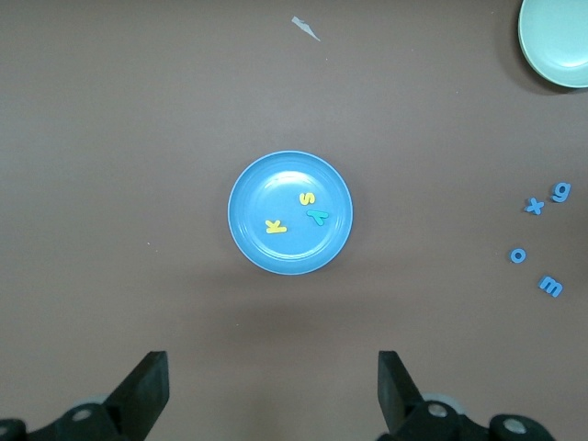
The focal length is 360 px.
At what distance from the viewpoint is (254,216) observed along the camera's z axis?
1.908 ft

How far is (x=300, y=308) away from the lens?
608 mm

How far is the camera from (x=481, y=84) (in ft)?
1.869

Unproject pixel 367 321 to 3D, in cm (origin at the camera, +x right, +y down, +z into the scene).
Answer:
(12.1, 16.6, 61.1)

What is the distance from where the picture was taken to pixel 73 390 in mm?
621

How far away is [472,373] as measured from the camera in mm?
623

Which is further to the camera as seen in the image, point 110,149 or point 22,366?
point 22,366

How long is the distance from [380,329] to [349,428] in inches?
7.58

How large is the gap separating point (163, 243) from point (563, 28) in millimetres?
724

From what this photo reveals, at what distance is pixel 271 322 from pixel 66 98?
1.623 ft

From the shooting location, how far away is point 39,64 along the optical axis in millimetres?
561

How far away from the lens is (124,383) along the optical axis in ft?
0.400

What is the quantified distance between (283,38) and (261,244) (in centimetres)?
33.1

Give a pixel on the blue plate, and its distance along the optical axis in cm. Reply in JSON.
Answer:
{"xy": [275, 178], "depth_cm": 57.7}

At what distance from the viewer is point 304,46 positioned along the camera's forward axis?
561 mm

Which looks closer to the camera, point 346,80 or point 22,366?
point 346,80

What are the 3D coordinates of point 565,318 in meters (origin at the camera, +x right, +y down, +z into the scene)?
(0.467, 0.163, 0.614)
